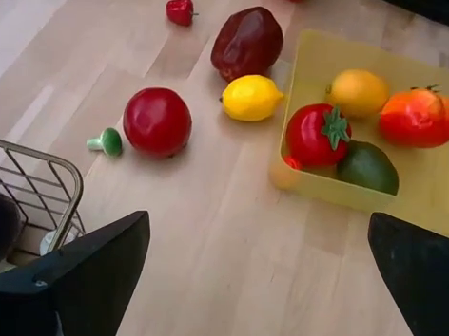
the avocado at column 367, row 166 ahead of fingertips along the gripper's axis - 20.7cm
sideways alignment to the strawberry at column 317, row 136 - 7.4cm to the right
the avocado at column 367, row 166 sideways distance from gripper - 13.0cm to the right
